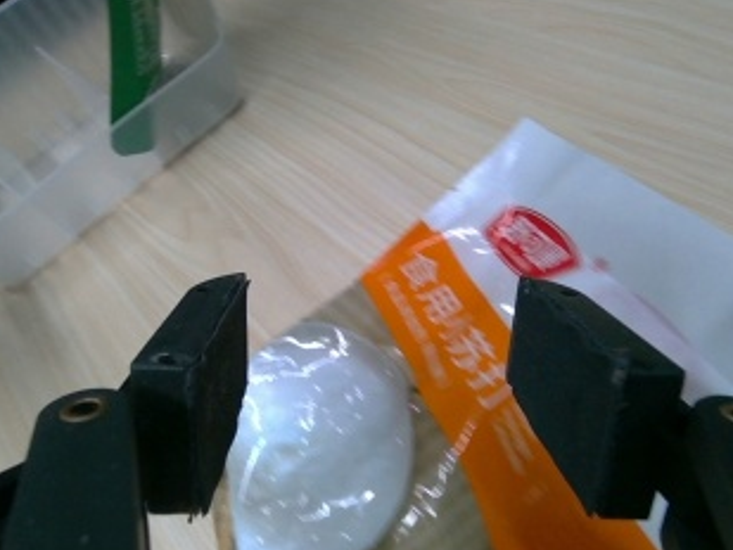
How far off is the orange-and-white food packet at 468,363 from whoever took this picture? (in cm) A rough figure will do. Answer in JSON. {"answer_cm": 18}
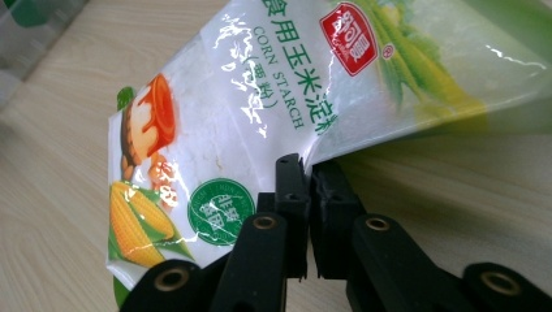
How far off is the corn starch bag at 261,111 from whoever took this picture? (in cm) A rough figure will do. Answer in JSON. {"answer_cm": 12}
